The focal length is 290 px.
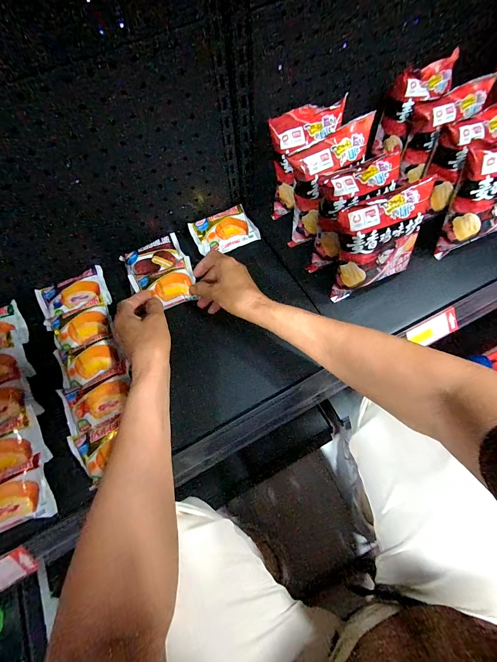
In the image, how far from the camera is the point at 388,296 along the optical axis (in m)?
0.57

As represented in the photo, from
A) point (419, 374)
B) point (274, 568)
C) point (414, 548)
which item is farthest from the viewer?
point (274, 568)

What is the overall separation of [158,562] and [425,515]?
30.3cm

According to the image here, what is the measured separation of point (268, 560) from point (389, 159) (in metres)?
0.76

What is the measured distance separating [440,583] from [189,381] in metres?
0.41

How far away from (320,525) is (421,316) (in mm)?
516

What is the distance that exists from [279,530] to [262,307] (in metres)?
0.54

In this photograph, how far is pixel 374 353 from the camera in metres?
0.30

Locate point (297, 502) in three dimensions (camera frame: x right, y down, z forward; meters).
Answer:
(0.116, 0.403, 0.679)

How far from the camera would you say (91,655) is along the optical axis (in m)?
0.20

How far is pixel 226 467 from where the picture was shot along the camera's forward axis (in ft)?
2.17

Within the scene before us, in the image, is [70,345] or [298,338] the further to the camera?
[70,345]

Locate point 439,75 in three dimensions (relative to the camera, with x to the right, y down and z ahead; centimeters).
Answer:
(29.9, -40.2, 45.3)

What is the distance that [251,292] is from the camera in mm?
389

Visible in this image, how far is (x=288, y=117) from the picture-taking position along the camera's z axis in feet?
1.42

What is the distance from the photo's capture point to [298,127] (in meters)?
0.43

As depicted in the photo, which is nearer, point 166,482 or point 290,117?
point 166,482

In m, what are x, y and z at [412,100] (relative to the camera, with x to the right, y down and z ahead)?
(0.255, -0.359, 0.451)

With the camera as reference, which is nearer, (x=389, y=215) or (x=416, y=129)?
(x=389, y=215)

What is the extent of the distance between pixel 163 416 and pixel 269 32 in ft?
1.87

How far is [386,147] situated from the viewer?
20.25 inches

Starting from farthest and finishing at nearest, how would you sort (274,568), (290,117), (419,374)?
(274,568) > (290,117) > (419,374)

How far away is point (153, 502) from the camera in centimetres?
26.9
